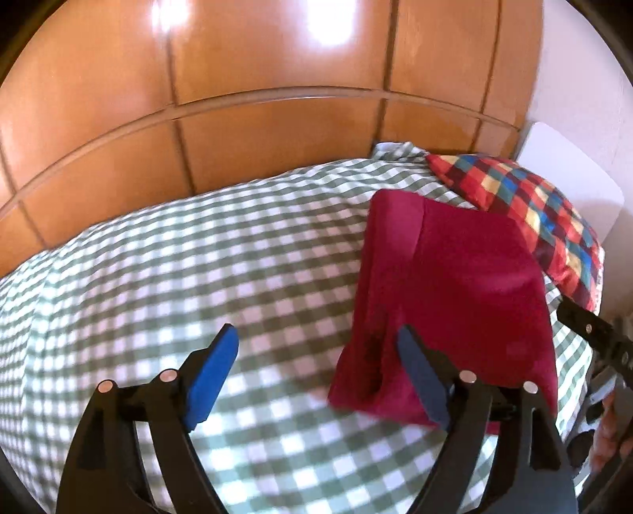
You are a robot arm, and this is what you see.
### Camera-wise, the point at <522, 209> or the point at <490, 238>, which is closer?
The point at <490, 238>.

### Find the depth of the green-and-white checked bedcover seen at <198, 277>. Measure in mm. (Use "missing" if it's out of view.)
234 mm.

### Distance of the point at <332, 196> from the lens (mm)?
346 mm.

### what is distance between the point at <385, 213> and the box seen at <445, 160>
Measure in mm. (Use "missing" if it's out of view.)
missing

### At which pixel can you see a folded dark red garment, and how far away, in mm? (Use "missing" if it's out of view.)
<455, 301>, 159 mm

